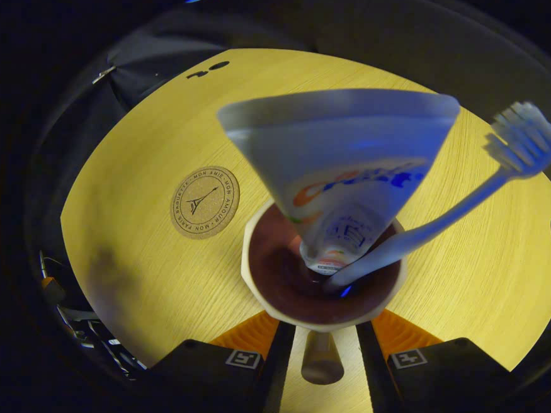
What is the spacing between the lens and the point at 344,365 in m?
0.128

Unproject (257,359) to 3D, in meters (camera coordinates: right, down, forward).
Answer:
(-0.013, 0.072, 0.063)

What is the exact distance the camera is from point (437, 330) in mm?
114

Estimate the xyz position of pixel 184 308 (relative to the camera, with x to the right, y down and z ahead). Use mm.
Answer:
(-111, 124, 184)

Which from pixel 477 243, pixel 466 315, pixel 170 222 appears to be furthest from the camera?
pixel 170 222

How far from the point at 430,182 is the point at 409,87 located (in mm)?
224

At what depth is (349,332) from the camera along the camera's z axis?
0.467 ft

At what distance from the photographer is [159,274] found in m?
0.205

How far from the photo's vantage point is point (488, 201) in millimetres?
144

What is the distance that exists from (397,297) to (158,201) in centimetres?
30.7

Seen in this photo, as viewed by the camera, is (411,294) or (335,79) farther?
(335,79)

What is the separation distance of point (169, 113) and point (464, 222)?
530 millimetres

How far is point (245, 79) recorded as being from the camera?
0.316 m

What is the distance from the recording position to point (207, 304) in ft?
0.593

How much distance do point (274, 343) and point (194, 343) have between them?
42 millimetres

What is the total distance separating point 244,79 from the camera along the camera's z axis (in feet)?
1.039

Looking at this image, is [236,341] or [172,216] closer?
[236,341]
